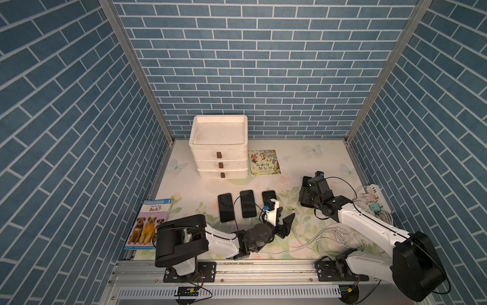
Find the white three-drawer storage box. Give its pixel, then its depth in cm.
(218, 144), 86.4 cm
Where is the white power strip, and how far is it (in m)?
(374, 189), 0.978 m
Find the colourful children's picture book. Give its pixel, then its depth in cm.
(263, 162), 110.7 cm
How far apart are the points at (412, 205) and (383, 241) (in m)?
0.458
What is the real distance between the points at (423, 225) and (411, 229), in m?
0.073
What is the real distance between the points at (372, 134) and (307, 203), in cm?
59.6
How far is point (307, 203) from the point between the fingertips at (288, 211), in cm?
9.7
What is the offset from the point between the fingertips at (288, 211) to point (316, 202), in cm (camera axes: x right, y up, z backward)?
9.6, 5.1, 5.3
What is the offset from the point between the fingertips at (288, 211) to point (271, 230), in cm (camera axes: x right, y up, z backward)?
-7.8, -4.1, 8.5
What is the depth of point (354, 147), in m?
1.226
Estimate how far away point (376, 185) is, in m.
1.006
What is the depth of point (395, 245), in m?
0.441
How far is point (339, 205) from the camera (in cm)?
60.7
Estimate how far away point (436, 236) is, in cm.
68.4
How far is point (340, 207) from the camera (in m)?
0.597
